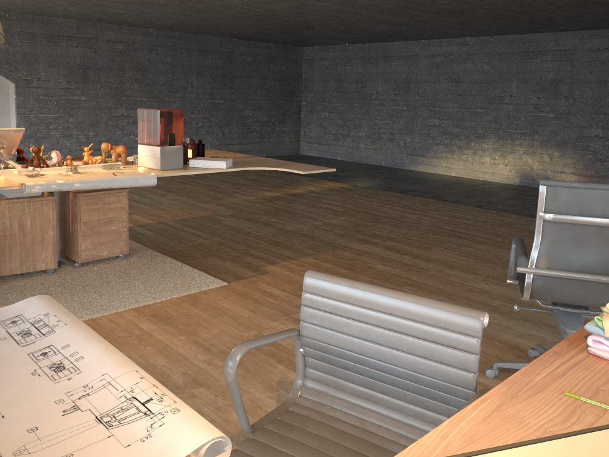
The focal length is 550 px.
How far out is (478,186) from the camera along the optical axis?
30.6 feet

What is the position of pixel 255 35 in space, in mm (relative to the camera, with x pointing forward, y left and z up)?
(10899, 1003, 3893)

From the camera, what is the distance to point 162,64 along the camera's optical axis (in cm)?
1062

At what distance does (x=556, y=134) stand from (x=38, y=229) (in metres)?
8.14

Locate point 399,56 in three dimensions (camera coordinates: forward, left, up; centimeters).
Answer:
(1109, -194, 354)

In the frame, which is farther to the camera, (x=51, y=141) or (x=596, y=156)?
(x=51, y=141)

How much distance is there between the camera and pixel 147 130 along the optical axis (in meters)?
6.21

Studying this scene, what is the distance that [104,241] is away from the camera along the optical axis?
4.23 meters

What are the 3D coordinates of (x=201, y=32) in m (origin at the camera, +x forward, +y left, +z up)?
(10.56, 2.02, 3.85)

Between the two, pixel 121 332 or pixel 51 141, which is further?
pixel 51 141

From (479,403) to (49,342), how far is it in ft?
3.11

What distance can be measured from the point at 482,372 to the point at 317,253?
215 cm

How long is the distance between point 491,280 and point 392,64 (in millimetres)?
8002

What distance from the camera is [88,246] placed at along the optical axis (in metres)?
4.15

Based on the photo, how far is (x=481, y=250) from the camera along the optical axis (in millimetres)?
5044

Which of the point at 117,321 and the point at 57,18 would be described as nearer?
the point at 117,321

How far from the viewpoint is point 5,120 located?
924 centimetres

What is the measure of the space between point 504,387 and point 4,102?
393 inches

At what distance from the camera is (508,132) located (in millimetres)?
9676

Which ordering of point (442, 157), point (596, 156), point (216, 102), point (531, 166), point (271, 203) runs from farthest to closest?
1. point (216, 102)
2. point (442, 157)
3. point (531, 166)
4. point (596, 156)
5. point (271, 203)

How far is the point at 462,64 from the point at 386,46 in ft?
6.14

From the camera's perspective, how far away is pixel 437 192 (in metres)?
8.61

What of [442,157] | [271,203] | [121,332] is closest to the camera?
[121,332]
